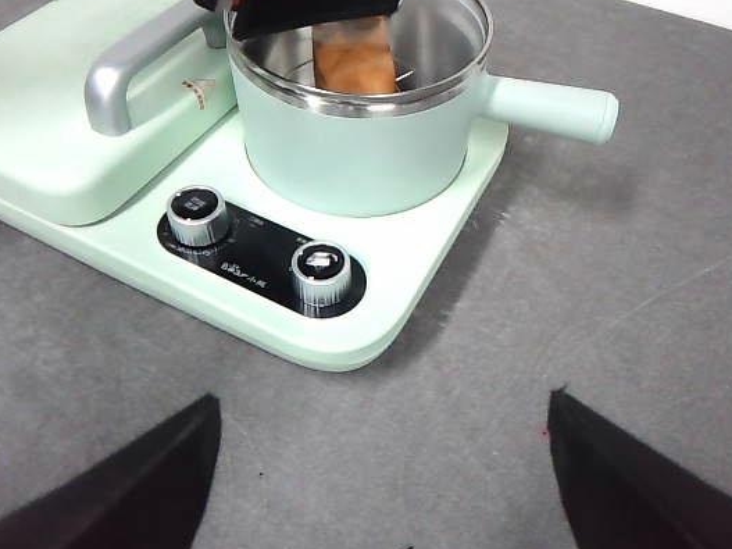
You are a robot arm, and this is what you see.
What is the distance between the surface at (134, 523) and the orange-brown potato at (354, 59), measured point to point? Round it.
Best guess: 32 centimetres.
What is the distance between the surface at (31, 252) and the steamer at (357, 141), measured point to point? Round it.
Best guess: 25 centimetres.
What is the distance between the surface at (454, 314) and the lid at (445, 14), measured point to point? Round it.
Best guess: 20 centimetres.
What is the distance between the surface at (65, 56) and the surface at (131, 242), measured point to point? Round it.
Best guess: 16 centimetres.
